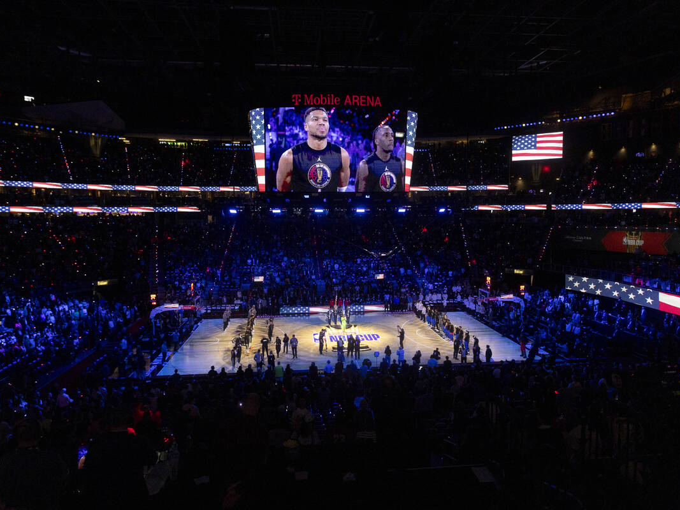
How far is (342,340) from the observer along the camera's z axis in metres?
20.7

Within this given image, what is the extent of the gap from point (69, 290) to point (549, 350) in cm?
2665

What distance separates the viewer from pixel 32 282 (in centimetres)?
2466

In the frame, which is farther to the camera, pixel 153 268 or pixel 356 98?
pixel 153 268

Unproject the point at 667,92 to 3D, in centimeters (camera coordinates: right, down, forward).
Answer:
(2143, -1061, 2896)

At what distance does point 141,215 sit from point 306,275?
55.6 feet

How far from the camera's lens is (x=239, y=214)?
3080cm

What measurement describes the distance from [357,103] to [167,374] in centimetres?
1462

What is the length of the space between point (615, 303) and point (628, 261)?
481 cm

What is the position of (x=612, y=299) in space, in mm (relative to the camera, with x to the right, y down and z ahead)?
(15315, 2527, 24892)

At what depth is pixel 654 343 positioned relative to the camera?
1782 cm

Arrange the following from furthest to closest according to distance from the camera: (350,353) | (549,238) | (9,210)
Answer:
(549,238) > (9,210) > (350,353)

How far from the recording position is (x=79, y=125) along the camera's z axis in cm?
3262

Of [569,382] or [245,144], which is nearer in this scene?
[569,382]

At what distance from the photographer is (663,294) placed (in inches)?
804

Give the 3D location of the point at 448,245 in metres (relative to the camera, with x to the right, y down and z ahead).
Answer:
(8.96, -0.82, 36.48)

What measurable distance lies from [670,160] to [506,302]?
54.9ft

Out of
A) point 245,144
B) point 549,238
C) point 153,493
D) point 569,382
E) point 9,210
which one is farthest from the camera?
point 245,144

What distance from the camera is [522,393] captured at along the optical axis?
34.1 ft

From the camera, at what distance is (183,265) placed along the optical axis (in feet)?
104

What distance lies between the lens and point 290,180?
22495 mm

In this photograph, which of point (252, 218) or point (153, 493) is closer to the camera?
point (153, 493)

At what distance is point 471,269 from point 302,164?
16.9 meters
